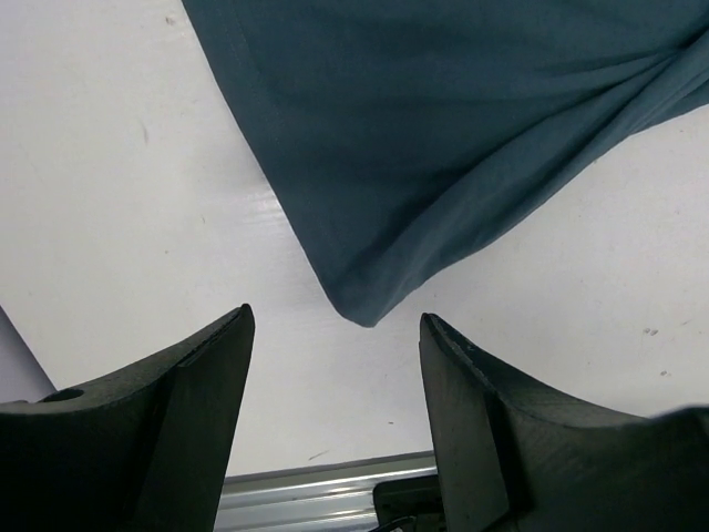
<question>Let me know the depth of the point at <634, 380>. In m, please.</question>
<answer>approximately 0.294 metres</answer>
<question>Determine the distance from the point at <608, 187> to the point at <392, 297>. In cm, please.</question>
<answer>approximately 12.9 centimetres</answer>
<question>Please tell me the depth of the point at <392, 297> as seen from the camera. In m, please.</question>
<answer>approximately 0.249 metres</answer>
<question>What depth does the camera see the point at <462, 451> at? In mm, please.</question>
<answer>approximately 93 millimetres</answer>
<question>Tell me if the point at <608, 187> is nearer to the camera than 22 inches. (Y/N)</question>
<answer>Y</answer>
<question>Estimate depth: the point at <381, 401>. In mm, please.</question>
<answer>approximately 298 millimetres</answer>
